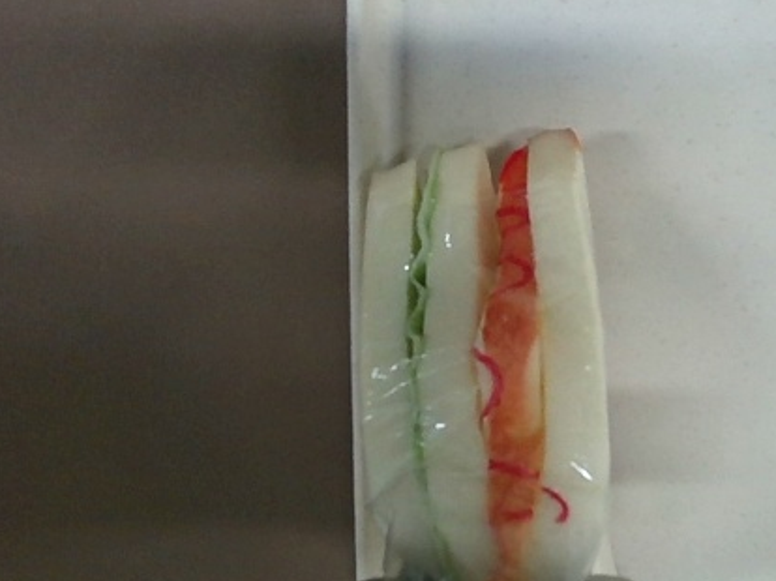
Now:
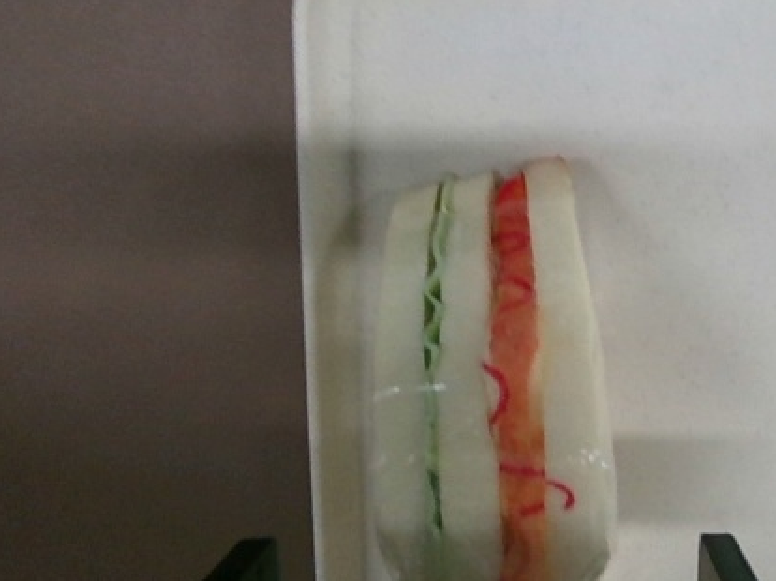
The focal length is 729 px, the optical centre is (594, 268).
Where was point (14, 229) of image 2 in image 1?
[26, 126]
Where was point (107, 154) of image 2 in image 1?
[130, 46]
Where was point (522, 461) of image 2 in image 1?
moved
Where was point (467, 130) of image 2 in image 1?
[533, 35]
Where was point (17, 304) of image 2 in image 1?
[33, 209]
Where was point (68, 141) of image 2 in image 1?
[85, 29]
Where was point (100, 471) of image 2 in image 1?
[126, 387]
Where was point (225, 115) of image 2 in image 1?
[263, 7]
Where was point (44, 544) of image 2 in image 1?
[69, 459]
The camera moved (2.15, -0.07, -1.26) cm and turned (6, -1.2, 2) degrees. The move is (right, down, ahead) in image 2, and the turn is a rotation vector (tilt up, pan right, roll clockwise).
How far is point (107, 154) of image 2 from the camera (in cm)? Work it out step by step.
Same point in image 1: (130, 46)
Lens distortion: small
Corrected for the turn = (130, 46) rotated by (-6, 1.2, -2) degrees = (156, 145)
Disparity in x = 156 - 107 = 49 px
Pixels from centre = 156 - 594 = -438 px
Depth = (focal length * move right - pixels from centre * move ahead) / disparity = (729 * 2.15 - (-438) * (-1.26)) / 49 = (1567.35 - 551.88) / 49 = 1015.47 / 49 = 20.7 cm
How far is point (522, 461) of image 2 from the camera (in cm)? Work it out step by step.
Same point in image 1: it moved, so can't triangulate
Depth: about 14.3 cm
